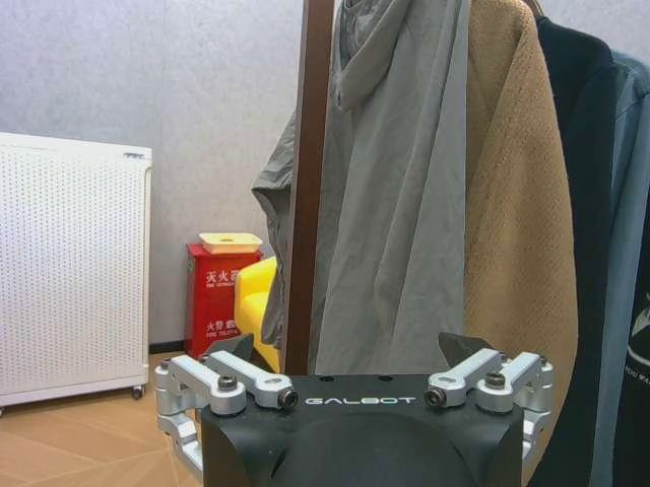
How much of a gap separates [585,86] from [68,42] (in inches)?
75.95

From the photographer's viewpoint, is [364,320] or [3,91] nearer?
[364,320]

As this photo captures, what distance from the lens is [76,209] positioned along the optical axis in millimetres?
1438

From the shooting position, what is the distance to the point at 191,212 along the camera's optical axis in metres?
2.02

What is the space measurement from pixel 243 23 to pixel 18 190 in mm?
1272

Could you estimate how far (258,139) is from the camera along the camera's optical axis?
2.12 m

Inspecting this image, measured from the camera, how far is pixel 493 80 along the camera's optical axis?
0.42 m

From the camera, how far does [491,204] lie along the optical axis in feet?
1.31

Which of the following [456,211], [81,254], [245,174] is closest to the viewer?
[456,211]

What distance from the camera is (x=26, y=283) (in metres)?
1.40

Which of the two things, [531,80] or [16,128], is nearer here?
[531,80]

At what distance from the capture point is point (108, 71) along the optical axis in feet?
5.64

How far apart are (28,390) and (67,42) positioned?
139.3 cm

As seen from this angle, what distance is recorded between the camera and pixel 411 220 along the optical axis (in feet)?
1.32

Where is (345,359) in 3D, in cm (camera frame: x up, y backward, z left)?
(-14.6, -52.7, -2.5)

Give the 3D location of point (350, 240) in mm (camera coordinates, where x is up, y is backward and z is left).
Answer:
(11, -519, -31)

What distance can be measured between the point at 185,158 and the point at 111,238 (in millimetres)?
613

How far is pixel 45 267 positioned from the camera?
141.8 cm

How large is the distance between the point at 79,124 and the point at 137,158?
0.45m

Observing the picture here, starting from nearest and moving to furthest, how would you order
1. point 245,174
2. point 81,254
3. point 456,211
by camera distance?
point 456,211
point 81,254
point 245,174

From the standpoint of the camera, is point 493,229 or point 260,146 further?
point 260,146

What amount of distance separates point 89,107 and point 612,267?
1954 mm

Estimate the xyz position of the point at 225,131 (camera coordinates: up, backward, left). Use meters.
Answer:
(0.599, -2.026, 0.513)
